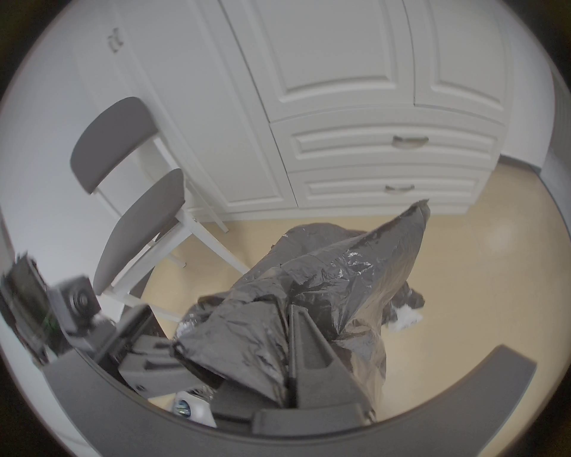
Query: If I'm looking through this camera, how far away is the spot at pixel (325, 120) (inches)?
Result: 14
Query: Find how much deeper the spot at pixel (349, 168) is than the spot at pixel (174, 202) in this image. Measure in inches.
Result: 7
Query: Quick check: how far is the spot at pixel (325, 120) from the spot at pixel (340, 207) (inches)?
Result: 14
Query: Which would the camera see as farther away: the spot at pixel (255, 228) or the spot at pixel (262, 134)?
Result: spot at pixel (255, 228)
Query: the depth at the spot at pixel (393, 314) (inches)?
Result: 12
Query: Need depth of the spot at pixel (340, 207) from the camera. Measure in inches.
Result: 24
Query: how far the spot at pixel (174, 202) from the spot at pixel (393, 314)
Measure in inches.
Result: 23
